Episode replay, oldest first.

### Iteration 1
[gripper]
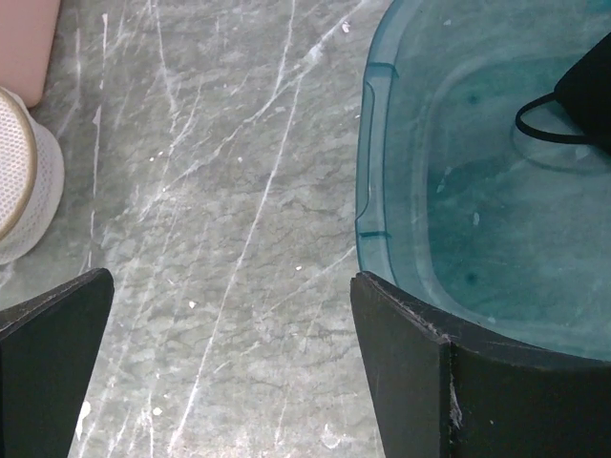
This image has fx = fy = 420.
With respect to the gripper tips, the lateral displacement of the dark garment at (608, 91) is 217 mm right.

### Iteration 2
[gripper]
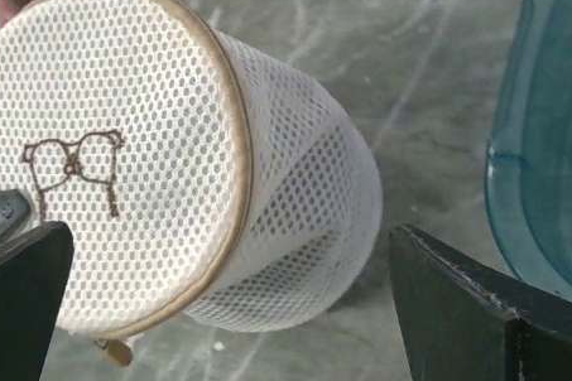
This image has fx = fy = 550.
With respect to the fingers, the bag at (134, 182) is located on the left.
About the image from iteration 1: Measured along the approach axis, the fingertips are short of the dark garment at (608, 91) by 135 mm.
